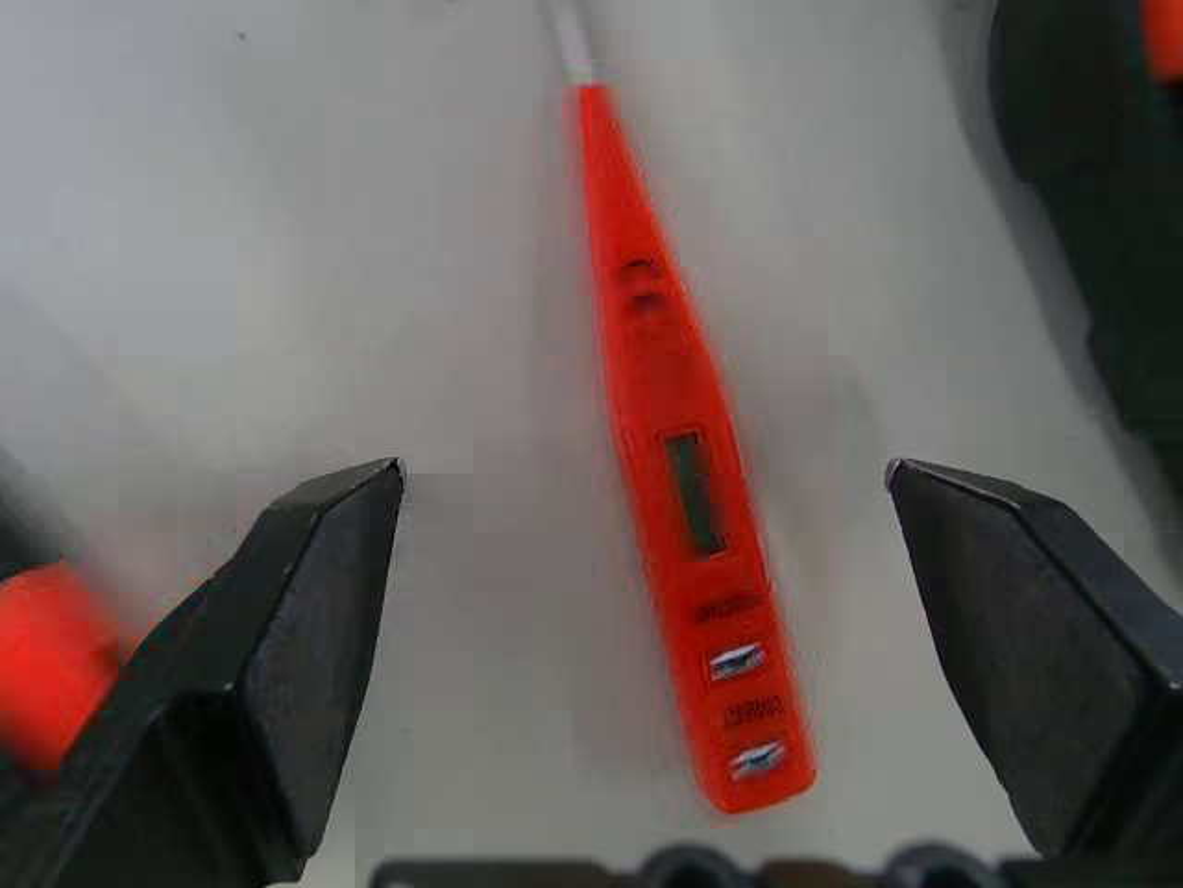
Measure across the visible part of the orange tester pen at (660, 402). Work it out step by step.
True size ≈ 1.6 cm
Edge pixels: (610, 415), (720, 388)
Size in the image = √((720 − 610)² + (415 − 388)²) = 113 px
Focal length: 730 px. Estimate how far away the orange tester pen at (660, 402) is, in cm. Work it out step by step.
Depth = focal length × true size / size in the image = 730 × 1.6 / 113 = 10.3 cm
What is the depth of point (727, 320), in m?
0.112
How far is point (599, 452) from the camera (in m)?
0.110
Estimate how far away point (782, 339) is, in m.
0.114
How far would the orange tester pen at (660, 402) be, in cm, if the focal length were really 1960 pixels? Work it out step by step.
Depth = focal length × true size / size in the image = 1960 × 1.6 / 113 = 27.8 cm
